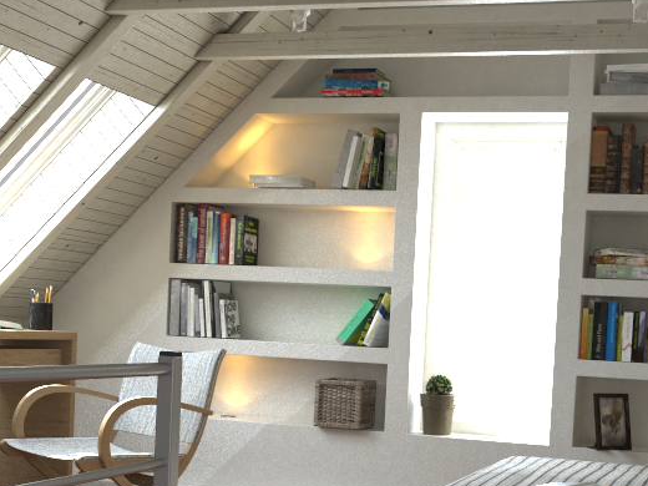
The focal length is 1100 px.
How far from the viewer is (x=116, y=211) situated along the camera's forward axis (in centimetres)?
492

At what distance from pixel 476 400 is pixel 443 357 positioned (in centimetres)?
25

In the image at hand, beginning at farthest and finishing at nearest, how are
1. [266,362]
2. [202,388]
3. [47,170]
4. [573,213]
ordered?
[266,362], [47,170], [573,213], [202,388]

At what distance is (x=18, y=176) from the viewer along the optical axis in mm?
4620

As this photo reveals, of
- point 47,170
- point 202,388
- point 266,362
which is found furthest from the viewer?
point 266,362

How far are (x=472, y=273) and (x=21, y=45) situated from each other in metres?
2.09

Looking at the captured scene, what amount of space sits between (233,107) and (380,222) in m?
0.79

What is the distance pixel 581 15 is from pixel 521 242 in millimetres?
970

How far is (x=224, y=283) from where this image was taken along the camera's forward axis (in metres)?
4.99

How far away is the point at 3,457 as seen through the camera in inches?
182

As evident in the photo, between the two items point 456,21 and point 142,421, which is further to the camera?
point 456,21

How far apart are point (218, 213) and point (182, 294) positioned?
0.39m

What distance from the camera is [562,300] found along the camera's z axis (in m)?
4.29

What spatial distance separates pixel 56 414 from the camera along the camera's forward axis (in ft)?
14.9

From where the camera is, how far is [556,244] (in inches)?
178

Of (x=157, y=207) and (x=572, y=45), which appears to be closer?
(x=572, y=45)

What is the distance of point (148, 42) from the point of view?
4115 millimetres

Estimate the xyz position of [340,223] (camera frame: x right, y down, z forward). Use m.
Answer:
(0.08, -0.08, 4.89)

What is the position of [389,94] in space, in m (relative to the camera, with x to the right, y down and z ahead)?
(0.28, -0.62, 4.75)

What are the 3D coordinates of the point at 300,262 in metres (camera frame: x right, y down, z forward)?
(-0.10, 0.09, 4.94)

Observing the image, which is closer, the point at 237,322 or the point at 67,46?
the point at 67,46

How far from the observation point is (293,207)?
16.0ft

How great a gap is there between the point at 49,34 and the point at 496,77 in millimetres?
1856
